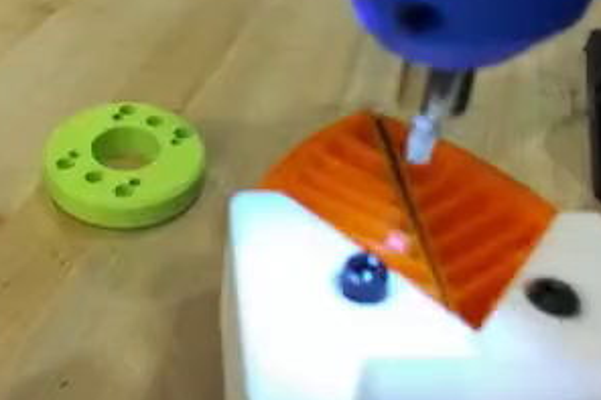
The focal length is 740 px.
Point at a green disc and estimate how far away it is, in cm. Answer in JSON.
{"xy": [126, 151], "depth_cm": 42.5}
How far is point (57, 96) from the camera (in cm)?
47.6
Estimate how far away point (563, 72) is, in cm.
53.3
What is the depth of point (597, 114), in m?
0.466
